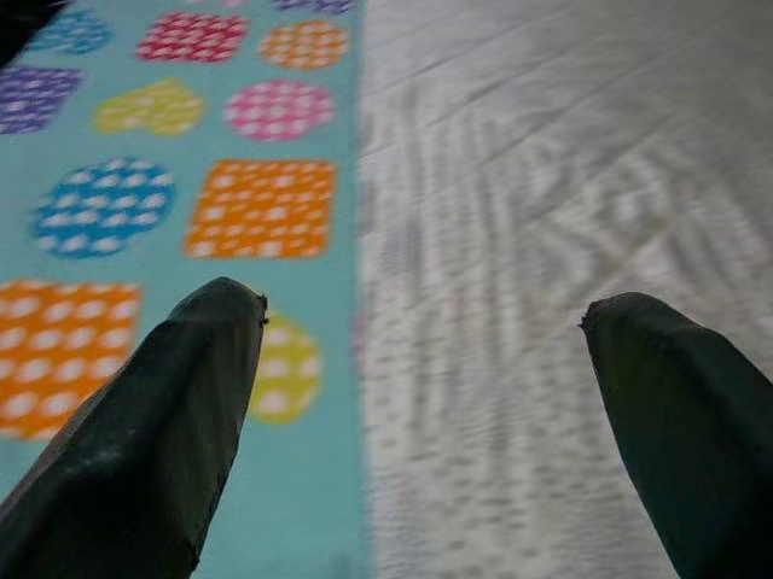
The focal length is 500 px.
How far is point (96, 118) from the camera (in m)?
0.576
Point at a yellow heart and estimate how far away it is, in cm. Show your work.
Position in the image: (164, 107)
Opposite edges: (100, 130), (199, 97)
Span in the image = √((199 − 100)² + (130 − 97)²) = 104 px
Real span ≈ 11.9 cm
Depth = focal length × real span ÷ span in the image = 500 × 11.9 ÷ 104 = 57.2 cm
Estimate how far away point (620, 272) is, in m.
0.472
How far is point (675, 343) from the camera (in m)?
0.075
